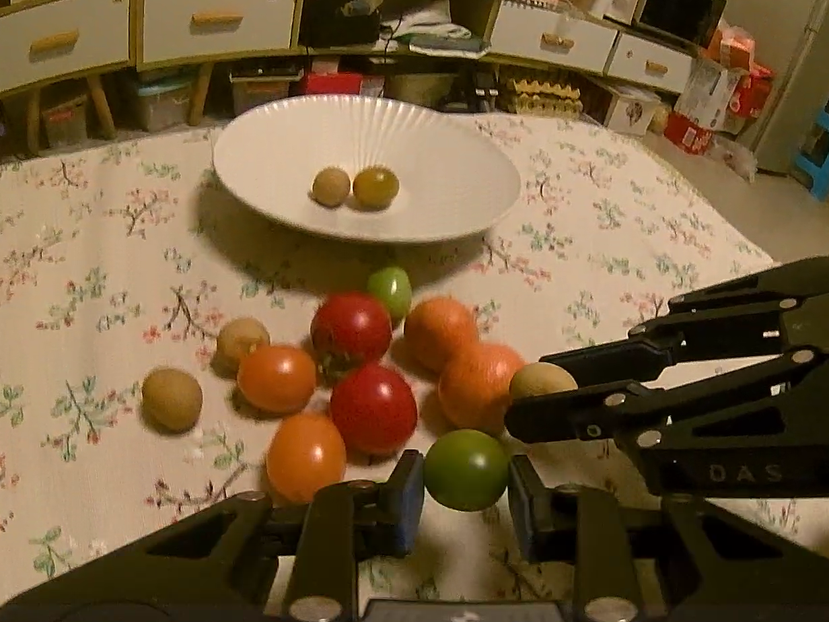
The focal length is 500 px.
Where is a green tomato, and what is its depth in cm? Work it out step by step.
Position in the image: (467, 471)
Edge pixels: (464, 512), (469, 428)
Size in the image = sqrt((469 - 464)**2 + (512 - 428)**2) = 84 px
True size ~ 2.6 cm
Depth = focal length * true size / size in the image = 500 * 2.6 / 84 = 15.5 cm
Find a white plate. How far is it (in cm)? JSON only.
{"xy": [453, 158], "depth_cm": 36.9}
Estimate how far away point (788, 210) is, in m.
1.77
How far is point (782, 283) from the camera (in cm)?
17.0
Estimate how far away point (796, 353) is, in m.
0.13
